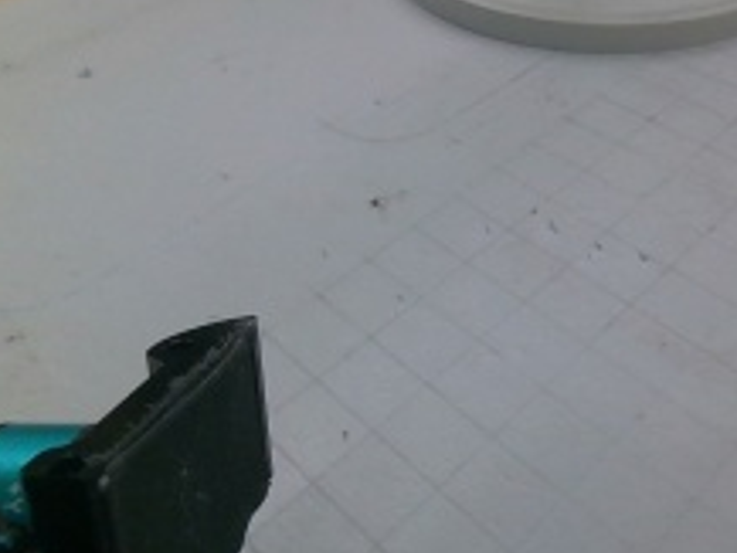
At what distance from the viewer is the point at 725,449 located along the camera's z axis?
17.1 centimetres

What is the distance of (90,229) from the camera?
26.4 cm

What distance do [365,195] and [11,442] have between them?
186 mm

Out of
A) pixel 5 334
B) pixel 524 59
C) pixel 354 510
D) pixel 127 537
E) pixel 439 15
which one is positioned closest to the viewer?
pixel 127 537

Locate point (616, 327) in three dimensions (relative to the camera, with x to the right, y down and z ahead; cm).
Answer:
(7.1, 1.5, 20.4)

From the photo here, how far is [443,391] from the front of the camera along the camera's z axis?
19.7cm

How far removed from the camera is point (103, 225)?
264mm

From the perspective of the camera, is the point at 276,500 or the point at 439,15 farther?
the point at 439,15

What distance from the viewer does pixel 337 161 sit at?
27.4 cm

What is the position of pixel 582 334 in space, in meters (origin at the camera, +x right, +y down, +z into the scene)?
(0.061, 0.016, 0.204)

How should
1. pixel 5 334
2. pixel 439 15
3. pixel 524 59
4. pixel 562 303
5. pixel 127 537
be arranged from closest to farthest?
pixel 127 537, pixel 562 303, pixel 5 334, pixel 524 59, pixel 439 15

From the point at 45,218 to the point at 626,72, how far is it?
0.22 metres

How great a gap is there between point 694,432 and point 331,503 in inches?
3.66

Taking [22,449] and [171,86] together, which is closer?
[22,449]

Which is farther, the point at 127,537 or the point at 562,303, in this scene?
the point at 562,303

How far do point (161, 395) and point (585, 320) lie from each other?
15.0 cm

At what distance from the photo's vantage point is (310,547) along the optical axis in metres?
0.17

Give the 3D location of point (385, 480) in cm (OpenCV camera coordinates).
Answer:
(0.5, 5.0, 18.1)

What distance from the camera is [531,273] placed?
0.22m

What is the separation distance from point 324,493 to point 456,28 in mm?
228

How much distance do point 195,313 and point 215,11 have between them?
0.630 ft

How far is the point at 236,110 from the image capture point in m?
0.30

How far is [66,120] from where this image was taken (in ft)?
1.03
